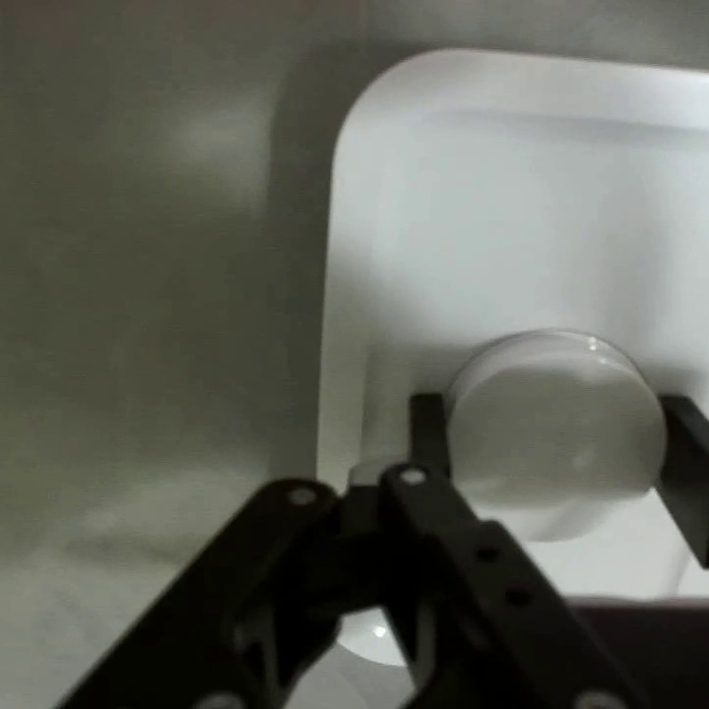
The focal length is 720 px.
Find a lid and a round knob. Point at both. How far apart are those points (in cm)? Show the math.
Lid: pixel (572, 226), depth ≈ 16.2 cm
Round knob: pixel (552, 444), depth ≈ 16.5 cm
Gap in the image plane ≈ 4.9 cm
Depth gap = 16.5 − 16.2 = 0.3 cm
Total distance = √(gap in the image plane² + depth gap²) = √(4.9² + 0.3²) = 4.9 cm
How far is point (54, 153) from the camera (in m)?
0.182
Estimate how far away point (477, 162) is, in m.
0.156
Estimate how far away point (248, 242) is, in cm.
18.9
